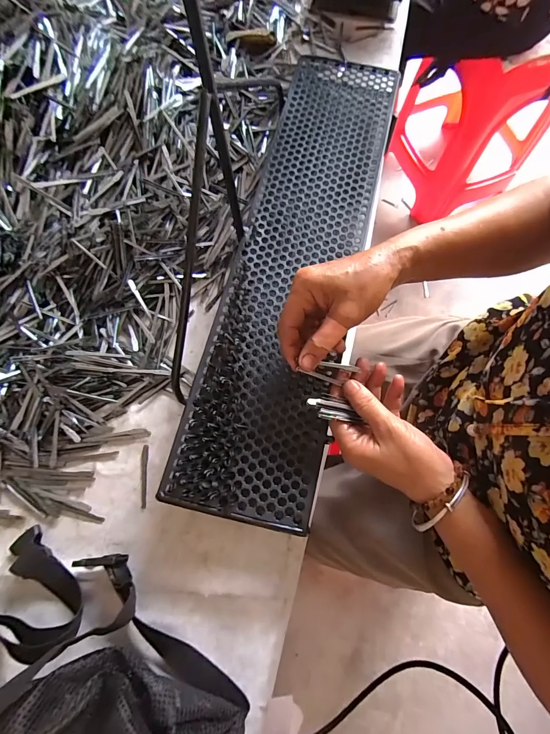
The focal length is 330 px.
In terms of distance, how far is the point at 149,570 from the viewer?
1.186 ft

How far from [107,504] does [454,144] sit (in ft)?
4.04

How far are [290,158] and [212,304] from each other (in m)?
0.21

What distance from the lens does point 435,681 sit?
809 millimetres

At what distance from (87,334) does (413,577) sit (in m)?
0.48

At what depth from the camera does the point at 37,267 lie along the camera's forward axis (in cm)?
42.1

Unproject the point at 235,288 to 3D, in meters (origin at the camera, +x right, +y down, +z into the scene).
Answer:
(-0.039, -0.087, 0.371)

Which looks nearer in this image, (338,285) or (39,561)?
(338,285)

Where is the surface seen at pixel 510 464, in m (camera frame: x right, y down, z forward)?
(0.181, 0.074, 0.238)

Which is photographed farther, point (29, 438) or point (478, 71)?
point (478, 71)

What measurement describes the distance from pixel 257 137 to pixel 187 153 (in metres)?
0.12

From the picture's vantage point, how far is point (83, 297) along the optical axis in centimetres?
43.8

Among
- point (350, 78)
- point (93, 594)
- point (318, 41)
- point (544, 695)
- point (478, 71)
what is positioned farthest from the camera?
point (478, 71)

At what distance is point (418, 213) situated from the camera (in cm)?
116.3

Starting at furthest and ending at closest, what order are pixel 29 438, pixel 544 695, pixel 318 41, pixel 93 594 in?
1. pixel 318 41
2. pixel 29 438
3. pixel 93 594
4. pixel 544 695

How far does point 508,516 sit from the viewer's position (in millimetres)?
245

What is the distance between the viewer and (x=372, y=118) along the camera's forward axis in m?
0.42

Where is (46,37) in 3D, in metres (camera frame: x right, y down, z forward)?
(-0.260, -0.382, 0.409)

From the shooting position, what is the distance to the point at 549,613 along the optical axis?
0.735 ft

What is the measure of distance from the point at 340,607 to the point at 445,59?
1.43 m

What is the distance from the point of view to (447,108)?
1.18 metres

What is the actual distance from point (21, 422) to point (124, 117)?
15.35 inches

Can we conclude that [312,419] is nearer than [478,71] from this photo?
Yes
